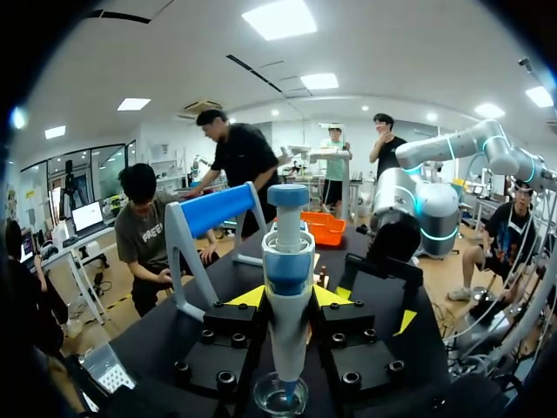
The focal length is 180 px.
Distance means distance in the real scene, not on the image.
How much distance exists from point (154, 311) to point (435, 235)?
2.314 ft

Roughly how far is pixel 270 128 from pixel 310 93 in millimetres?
2528

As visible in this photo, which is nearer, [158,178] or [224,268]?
[224,268]

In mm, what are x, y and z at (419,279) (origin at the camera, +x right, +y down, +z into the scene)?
(204, 96, 223)

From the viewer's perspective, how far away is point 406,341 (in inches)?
10.20

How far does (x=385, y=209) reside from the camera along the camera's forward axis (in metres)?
0.30

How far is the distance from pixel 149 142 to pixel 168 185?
4.227 ft

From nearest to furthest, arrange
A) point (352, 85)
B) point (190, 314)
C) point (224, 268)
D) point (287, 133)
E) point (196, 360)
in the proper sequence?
point (196, 360), point (190, 314), point (224, 268), point (352, 85), point (287, 133)

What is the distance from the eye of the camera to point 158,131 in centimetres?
354.1

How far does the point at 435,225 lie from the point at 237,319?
40.9 centimetres

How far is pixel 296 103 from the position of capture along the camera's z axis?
12.039 ft

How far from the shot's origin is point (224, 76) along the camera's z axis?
216.7cm

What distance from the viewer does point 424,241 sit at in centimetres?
35.4

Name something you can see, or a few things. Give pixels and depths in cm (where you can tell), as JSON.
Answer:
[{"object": "pipette", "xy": [287, 279], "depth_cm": 8.9}, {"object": "beaker", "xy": [280, 396]}]

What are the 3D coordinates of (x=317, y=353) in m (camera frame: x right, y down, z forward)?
(0.056, 0.254, 0.277)

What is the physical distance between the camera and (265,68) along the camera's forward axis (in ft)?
6.87

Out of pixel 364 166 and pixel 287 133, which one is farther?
pixel 287 133

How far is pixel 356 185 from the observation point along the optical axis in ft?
9.96
